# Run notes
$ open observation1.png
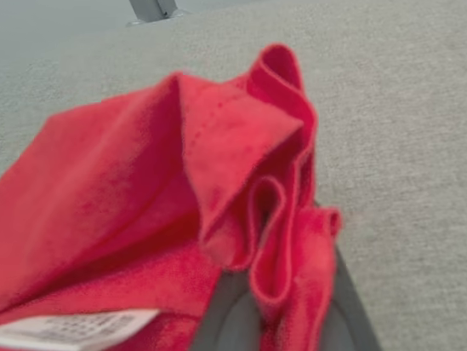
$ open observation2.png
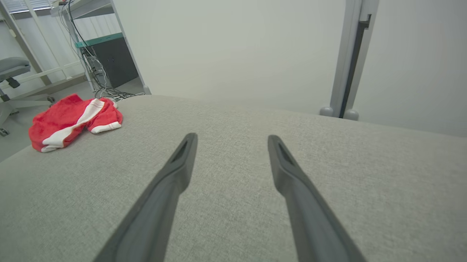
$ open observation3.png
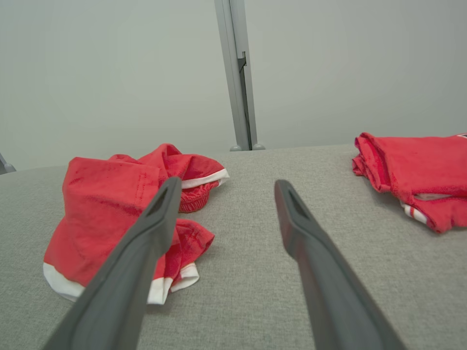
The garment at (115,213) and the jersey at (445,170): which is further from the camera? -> jersey
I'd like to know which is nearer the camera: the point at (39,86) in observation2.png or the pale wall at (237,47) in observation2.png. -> pale wall at (237,47) in observation2.png
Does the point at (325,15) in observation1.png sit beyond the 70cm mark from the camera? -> no
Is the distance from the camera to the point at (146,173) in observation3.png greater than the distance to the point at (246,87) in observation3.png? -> no
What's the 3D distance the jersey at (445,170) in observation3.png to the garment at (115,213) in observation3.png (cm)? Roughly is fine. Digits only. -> 33
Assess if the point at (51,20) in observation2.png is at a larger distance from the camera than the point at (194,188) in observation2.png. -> yes
